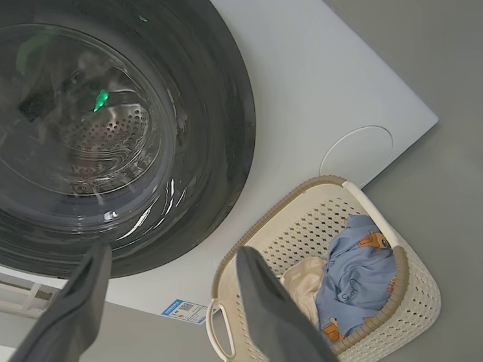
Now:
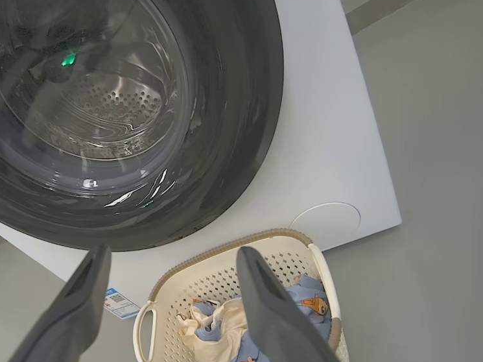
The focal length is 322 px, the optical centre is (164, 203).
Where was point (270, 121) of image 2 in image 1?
[242, 87]
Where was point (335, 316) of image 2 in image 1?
[395, 245]
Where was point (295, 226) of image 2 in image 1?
[325, 170]
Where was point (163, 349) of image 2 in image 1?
[243, 340]
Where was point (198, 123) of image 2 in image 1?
[185, 117]
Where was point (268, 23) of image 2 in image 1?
[193, 3]
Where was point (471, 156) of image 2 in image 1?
out of view
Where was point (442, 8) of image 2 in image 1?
out of view
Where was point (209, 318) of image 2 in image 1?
hidden
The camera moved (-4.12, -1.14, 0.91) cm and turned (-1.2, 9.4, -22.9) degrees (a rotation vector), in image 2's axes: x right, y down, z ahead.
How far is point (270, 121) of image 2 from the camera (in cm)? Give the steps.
Match in image 1: (242, 87)
Lens distortion: small
With the camera's turn undone = (242, 87) rotated by (1.2, -9.4, 22.9) degrees = (228, 112)
Shift in x = 228 - 270 = -42 px
Pixels from centre = 228 - 164 = 64 px
Depth = (focal length × move right - pixels from centre × move ahead) / shift = (322 × (-4.12) - 64 × 0.91) / (-42) = (-1326.64 - 58.24) / (-42) = -1384.88 / (-42) = 33.0 cm
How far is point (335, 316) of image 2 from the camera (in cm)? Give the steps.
Match in image 1: (395, 245)
Lens distortion: small
With the camera's turn undone = (395, 245) rotated by (1.2, -9.4, 22.9) degrees = (294, 304)
Shift in x = 294 - 335 = -41 px
Pixels from centre = 294 - 164 = 130 px
Depth = (focal length × move right - pixels from centre × move ahead) / shift = (322 × (-4.12) - 130 × 0.91) / (-41) = (-1326.64 - 118.3) / (-41) = -1444.94 / (-41) = 35.2 cm
